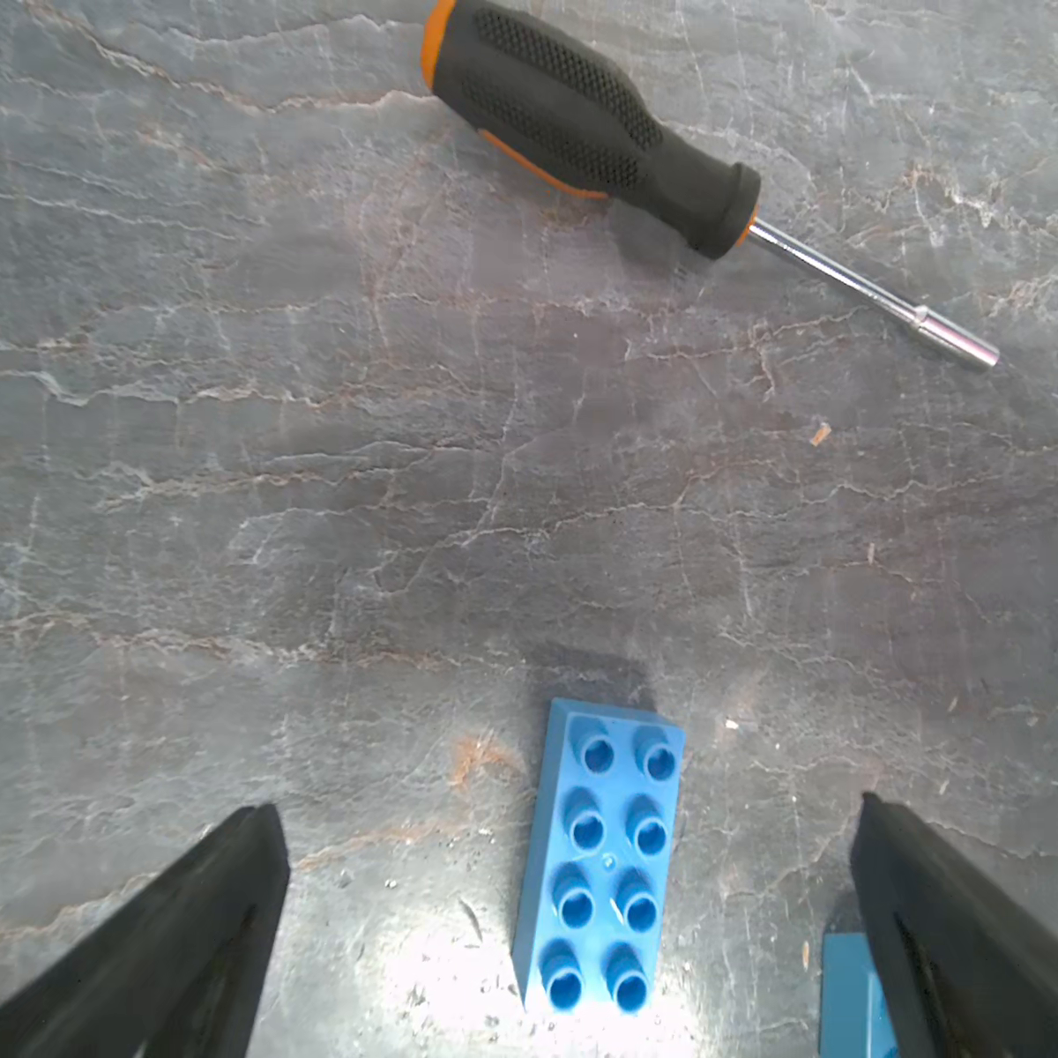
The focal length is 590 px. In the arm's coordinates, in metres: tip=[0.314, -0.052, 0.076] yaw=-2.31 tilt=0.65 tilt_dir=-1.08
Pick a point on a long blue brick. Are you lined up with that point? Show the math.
Long blue brick: at (588, 931)
Going straight down, the gripper lands at: (499, 753)
Offset right in the picture ≈ 0.019 m
Offset up in the picture ≈ -0.034 m
Picture right, in the arm's axes = (cos(yaw), sin(yaw)) = (cos(-2.31), sin(-2.31)) = (-0.674, -0.739)
Picture up, in the arm's axes = (-sin(yaw), cos(yaw)) = (0.739, -0.674)
Move = offset right × picture right + offset up × picture up = 0.019 × (-0.674, -0.739) + (-0.034) × (0.739, -0.674) = (-0.038, 0.009) m
Target = tip + move = (0.314, -0.052) + (-0.038, 0.009) = (0.276, -0.043) m
Distance to move = √((-0.038)² + 0.009²) = 0.039 m
Lined up (within 0.02 m)? 0.039 ≥ 0.02, so no
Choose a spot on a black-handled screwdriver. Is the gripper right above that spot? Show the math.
Black-handled screwdriver: at (535, 90)
Going straight down, the gripper lands at: (499, 753)
Offset right in the picture ≈ 0.002 m
Offset up in the picture ≈ 0.152 m
Picture right, in the arm's axes = (cos(yaw), sin(yaw)) = (cos(-2.31), sin(-2.31)) = (-0.674, -0.739)
Picture up, in the arm's axes = (-sin(yaw), cos(yaw)) = (0.739, -0.674)
Move = offset right × picture right + offset up × picture up = 0.002 × (-0.674, -0.739) + 0.152 × (0.739, -0.674) = (0.111, -0.104) m
Target = tip + move = (0.314, -0.052) + (0.111, -0.104) = (0.425, -0.156) m
Distance to move = √(0.111² + (-0.104)²) = 0.152 m
Lined up (within 0.02 m)? 0.152 ≥ 0.02, so no
